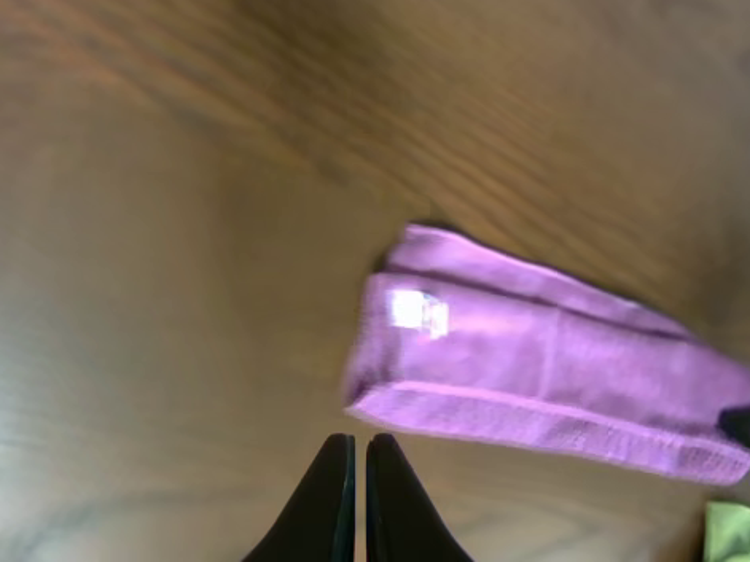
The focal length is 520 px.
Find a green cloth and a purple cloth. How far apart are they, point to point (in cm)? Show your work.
Green cloth: at (747, 538), depth ≈ 48.4 cm
Purple cloth: at (510, 357), depth ≈ 35.4 cm
Difference in the image plane ≈ 32.8 cm
Depth difference = 48.4 − 35.4 = 13.0 cm
Straight-line distance = √(difference in the image plane² + depth difference²) = √(32.8² + 13.0²) = 35.3 cm
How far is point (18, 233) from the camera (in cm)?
23.0
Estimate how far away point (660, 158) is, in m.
0.44
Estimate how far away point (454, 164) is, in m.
0.34
